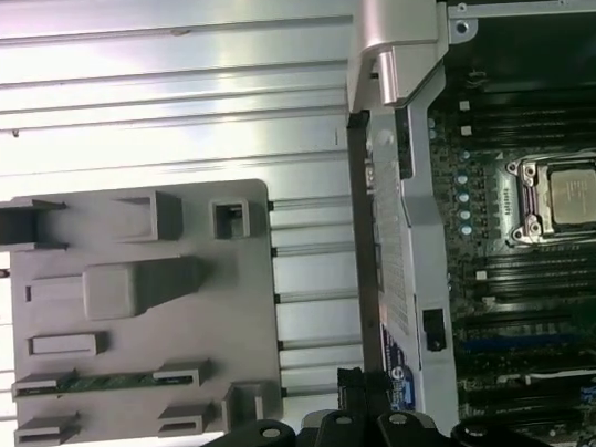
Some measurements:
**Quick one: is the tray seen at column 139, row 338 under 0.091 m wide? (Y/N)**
N

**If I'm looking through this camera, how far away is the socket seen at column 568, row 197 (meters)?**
roughly 0.355 m

